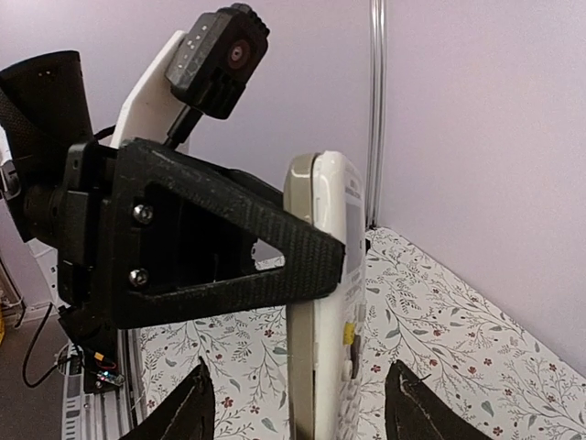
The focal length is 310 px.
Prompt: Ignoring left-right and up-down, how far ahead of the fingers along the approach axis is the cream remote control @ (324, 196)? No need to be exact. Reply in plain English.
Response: Only counting the approach direction, the cream remote control @ (324, 196) is forward of the fingertip plane by 1 inch.

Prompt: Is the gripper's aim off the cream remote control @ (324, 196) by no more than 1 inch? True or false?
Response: false

